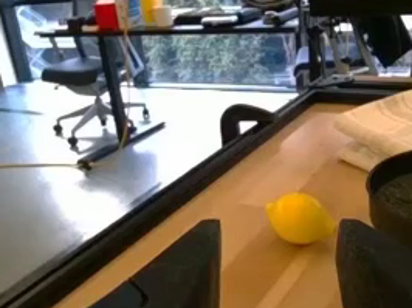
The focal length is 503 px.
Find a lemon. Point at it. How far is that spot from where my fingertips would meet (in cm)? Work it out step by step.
Where the fingertips would meet: at (283, 244), depth ≈ 11.0 cm
Lemon: at (298, 217), depth ≈ 42.1 cm
Forward = object depth − fingertip depth = 42.1 − 11.0 = 31.1 cm
Right of the fingertips ≈ 4.1 cm
Down from the fingertips ≈ 3.2 cm
Distance = √(forward² + right² + down²) = √(31.1² + 4.1² + 3.2²) = 31.5 cm
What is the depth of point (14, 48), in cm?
447.4
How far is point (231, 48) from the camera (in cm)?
366.2
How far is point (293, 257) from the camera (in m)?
0.419
